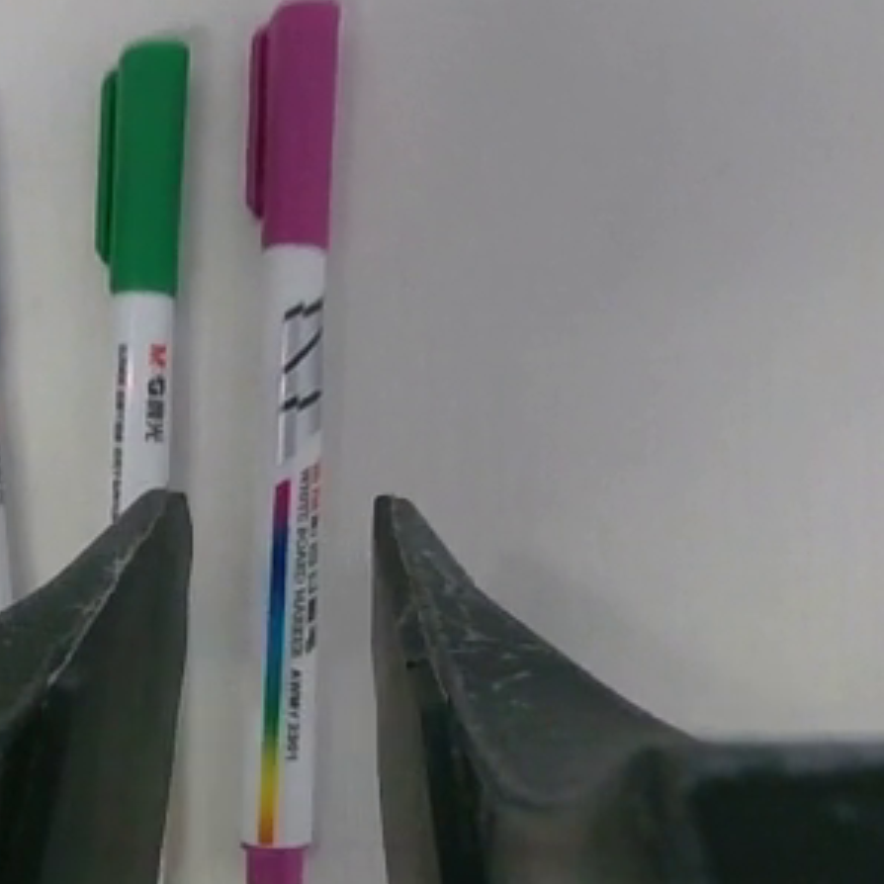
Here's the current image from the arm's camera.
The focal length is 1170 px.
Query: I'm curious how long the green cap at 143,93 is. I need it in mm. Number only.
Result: 41
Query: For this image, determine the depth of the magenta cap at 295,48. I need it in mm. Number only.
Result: 190
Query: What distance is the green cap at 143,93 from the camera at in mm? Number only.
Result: 187
